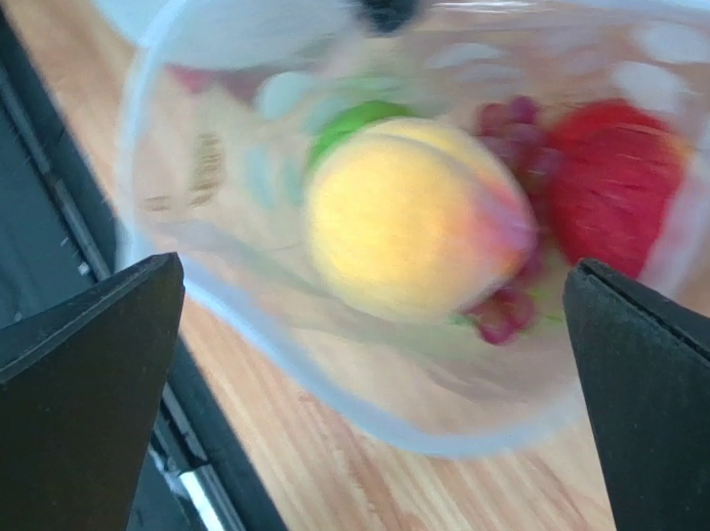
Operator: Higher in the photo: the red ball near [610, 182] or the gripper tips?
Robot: The red ball near [610, 182]
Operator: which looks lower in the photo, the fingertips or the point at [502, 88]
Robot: The fingertips
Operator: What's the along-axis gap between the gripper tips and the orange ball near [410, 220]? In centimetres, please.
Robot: About 6.2 centimetres
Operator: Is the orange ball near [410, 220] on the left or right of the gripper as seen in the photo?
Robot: Right
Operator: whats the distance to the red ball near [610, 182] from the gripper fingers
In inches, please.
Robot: About 5.6 inches
